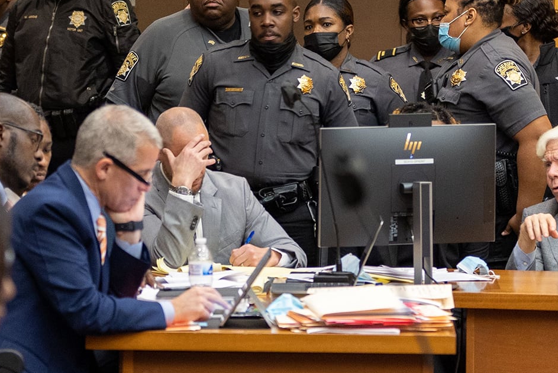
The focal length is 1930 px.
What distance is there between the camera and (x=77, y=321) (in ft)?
14.2

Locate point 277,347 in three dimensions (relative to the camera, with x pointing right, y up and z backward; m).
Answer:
(0.00, -0.37, -4.42)

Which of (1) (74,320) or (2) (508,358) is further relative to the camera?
(2) (508,358)

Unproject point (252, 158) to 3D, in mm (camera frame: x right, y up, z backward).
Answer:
(-103, 110, -7458)

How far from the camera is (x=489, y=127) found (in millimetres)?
5421

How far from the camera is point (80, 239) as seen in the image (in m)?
4.45

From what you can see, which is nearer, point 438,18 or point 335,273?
point 335,273

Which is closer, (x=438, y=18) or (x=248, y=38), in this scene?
(x=248, y=38)

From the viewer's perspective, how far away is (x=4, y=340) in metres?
4.38

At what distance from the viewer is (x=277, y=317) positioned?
15.1 feet

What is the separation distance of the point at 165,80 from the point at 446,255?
1.76 metres

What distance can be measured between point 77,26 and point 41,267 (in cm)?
545

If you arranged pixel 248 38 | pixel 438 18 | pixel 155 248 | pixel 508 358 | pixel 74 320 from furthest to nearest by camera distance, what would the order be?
pixel 438 18 > pixel 248 38 > pixel 155 248 > pixel 508 358 > pixel 74 320

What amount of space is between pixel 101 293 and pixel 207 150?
1.98 m

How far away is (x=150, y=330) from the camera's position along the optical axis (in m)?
4.46

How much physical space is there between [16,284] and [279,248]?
2215mm

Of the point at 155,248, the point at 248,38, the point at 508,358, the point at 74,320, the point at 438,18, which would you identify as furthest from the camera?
the point at 438,18

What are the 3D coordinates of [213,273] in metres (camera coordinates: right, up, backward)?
(-0.20, -0.26, -5.82)

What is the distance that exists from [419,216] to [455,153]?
0.78 feet

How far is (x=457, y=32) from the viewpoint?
7645 mm

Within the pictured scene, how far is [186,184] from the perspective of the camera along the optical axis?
20.7 ft

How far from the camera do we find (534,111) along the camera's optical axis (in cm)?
727

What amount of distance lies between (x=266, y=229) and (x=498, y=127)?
4.05 feet
